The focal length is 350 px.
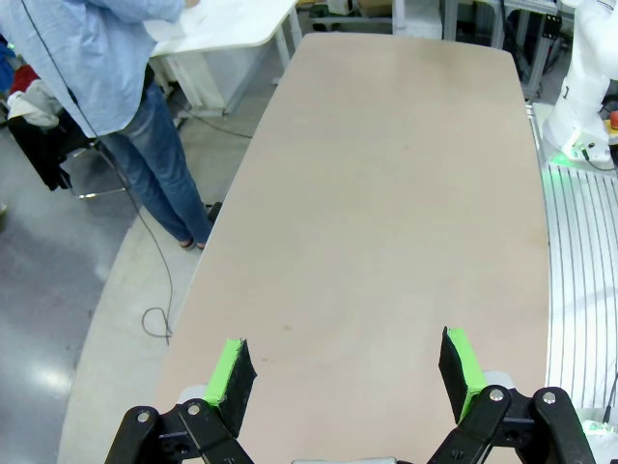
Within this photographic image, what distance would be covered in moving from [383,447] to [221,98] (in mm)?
2314

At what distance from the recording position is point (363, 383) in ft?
1.541

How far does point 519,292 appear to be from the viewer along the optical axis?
0.488 m

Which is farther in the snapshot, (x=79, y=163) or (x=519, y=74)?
(x=79, y=163)

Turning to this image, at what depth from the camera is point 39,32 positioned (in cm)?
61.6

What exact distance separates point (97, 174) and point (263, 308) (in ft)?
7.594

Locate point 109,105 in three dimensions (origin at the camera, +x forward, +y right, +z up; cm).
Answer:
(90.1, -61.2, 40.5)

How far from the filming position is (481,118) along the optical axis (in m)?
0.670

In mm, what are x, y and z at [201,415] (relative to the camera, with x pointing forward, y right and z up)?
(88, -31, -51)

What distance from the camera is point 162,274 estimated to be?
5.692 feet

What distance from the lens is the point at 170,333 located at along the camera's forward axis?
61.53 inches

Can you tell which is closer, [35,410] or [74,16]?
[74,16]

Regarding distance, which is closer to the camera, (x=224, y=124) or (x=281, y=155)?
(x=281, y=155)

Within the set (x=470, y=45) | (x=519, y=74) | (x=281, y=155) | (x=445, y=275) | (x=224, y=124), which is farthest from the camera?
(x=224, y=124)

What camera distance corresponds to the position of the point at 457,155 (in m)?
0.633

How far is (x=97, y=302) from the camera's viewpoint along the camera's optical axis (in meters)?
1.718

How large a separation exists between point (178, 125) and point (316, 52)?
5.880 ft

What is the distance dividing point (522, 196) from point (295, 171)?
44.1cm

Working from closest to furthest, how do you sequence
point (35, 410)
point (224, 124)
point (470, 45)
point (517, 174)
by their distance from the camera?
1. point (517, 174)
2. point (470, 45)
3. point (35, 410)
4. point (224, 124)

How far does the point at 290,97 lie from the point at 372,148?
261 millimetres

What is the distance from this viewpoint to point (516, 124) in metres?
0.649

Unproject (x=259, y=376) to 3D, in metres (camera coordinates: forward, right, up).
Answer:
(0.499, -0.076, -0.209)

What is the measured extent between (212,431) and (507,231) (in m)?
0.590
